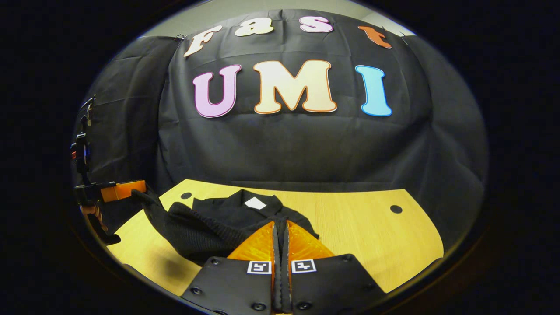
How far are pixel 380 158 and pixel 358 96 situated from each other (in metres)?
0.348

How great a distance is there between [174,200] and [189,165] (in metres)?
0.316

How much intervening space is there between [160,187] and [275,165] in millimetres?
804

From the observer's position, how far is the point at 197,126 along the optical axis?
0.621 metres

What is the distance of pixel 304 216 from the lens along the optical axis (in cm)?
38.7

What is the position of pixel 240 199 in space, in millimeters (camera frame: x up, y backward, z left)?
(-110, -483, 125)

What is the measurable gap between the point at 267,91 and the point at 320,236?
62.4 cm

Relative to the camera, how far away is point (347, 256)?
0.218 feet

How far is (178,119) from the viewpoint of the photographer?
0.613 m

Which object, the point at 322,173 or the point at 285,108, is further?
the point at 322,173

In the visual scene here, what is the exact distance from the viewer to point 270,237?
108 millimetres

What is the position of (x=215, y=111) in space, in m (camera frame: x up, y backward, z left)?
(0.320, -0.582, 0.288)

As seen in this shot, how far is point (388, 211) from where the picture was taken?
35.2cm

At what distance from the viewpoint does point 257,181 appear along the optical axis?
702mm

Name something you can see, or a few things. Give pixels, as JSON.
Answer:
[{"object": "garment", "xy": [196, 222]}]

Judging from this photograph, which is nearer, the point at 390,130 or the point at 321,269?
the point at 321,269

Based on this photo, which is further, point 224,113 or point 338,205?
point 224,113

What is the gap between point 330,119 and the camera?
0.535 metres
